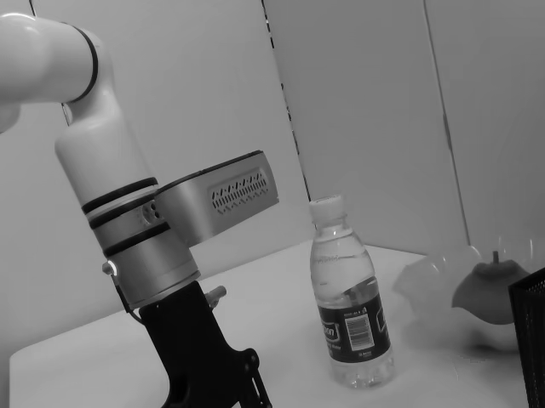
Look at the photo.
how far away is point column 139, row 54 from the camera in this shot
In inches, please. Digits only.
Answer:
35.5
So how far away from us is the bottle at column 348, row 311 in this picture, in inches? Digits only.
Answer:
18.2
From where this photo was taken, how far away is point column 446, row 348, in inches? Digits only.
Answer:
20.4
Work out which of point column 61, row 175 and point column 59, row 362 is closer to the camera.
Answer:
point column 59, row 362
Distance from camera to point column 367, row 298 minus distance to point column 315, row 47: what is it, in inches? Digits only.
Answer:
-16.6
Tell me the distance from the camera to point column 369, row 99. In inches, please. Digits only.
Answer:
31.6
